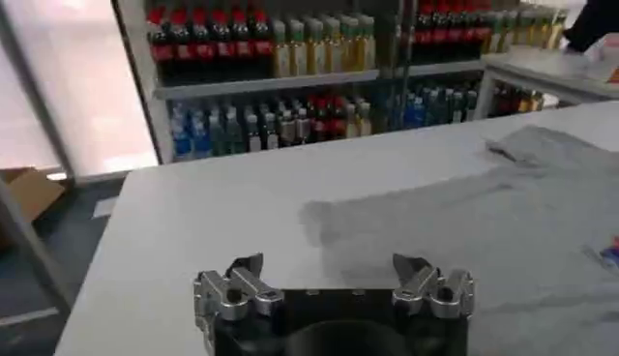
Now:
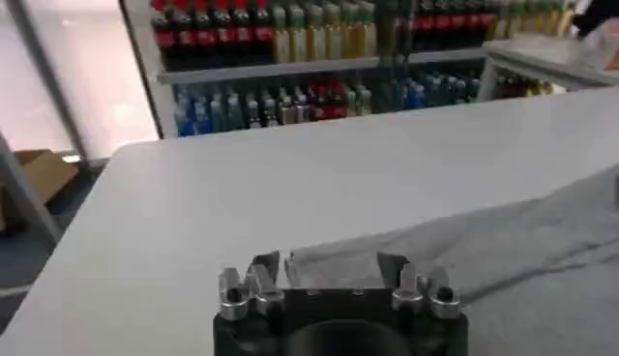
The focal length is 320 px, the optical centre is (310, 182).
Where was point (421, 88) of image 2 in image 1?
[419, 100]
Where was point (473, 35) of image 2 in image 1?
[469, 48]
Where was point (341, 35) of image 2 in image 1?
[341, 48]
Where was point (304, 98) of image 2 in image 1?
[303, 111]
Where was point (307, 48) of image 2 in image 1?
[307, 62]
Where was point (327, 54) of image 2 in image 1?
[327, 68]
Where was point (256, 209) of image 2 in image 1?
[294, 241]
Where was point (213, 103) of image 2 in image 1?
[210, 118]
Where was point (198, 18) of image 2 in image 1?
[196, 32]
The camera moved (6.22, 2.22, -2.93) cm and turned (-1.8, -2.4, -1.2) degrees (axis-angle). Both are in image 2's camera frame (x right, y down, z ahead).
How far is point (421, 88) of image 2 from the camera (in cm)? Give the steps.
Same point in image 1: (419, 100)
Lens distortion: small
Corrected for the turn = (419, 100) rotated by (1.8, 2.4, 1.2) degrees = (437, 90)
Parallax in x = 437 - 421 = 16 px
Pixels from centre = 437 - 310 = 127 px
Depth = (focal length * move right - pixels from centre * move ahead) / parallax = (320 * 6.22 - 127 * (-2.93)) / 16 = (1990.4 - (-372.11)) / 16 = 2362.51 / 16 = 147.7 cm
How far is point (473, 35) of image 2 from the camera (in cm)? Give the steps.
Same point in image 1: (469, 48)
Lens distortion: small
Corrected for the turn = (469, 48) rotated by (1.8, 2.4, 1.2) degrees = (491, 36)
Parallax in x = 491 - 473 = 18 px
Pixels from centre = 491 - 310 = 181 px
Depth = (focal length * move right - pixels from centre * move ahead) / parallax = (320 * 6.22 - 181 * (-2.93)) / 18 = (1990.4 - (-530.33)) / 18 = 2520.73 / 18 = 140.0 cm
